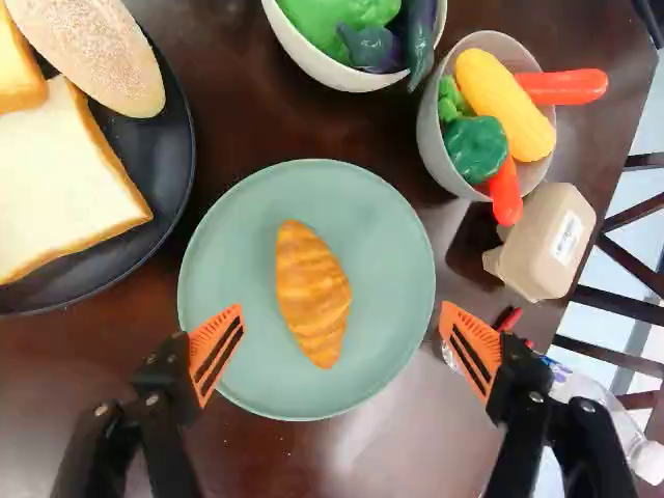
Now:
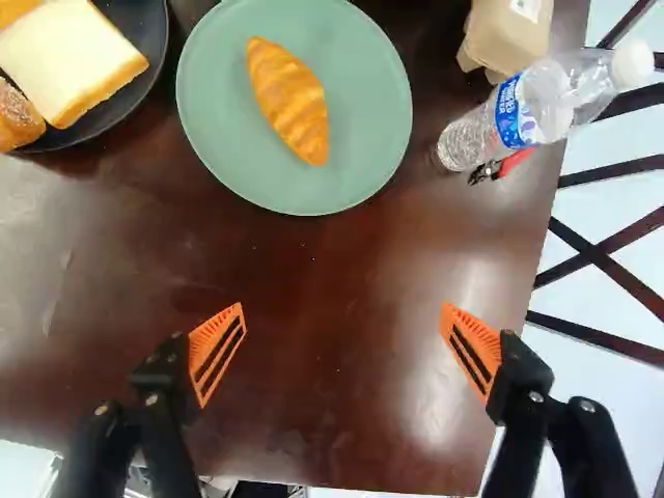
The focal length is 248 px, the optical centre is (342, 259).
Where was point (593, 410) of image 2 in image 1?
on the gripper
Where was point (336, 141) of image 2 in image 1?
[349, 331]
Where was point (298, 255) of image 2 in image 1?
[274, 447]
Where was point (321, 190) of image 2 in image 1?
[319, 383]
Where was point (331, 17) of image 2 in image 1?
[379, 203]
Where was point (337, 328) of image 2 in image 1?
out of view
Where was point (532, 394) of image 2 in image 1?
on the gripper
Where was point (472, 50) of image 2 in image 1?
[502, 268]
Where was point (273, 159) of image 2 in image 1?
[276, 345]
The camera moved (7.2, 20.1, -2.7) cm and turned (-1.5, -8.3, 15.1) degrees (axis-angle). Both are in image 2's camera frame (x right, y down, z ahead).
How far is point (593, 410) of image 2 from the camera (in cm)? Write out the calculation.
In image 1: it moves with the camera, so can't triangulate
Depth ≈ 9.7 cm
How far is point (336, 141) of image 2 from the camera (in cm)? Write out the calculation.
In image 1: (349, 331)
Lens distortion: small
Corrected for the turn = (349, 331) rotated by (1.5, 8.3, -15.1) degrees = (403, 316)
Shift in y = 316 - 141 = 175 px
Pixels from centre = 316 - 259 = 57 px
Depth = (focal length · move down - pixels from centre · move ahead) / shift = (248 · 20.1 - 57 · (-2.7)) / 175 = (4984.8 - (-153.9)) / 175 = 5138.7 / 175 = 29.4 cm
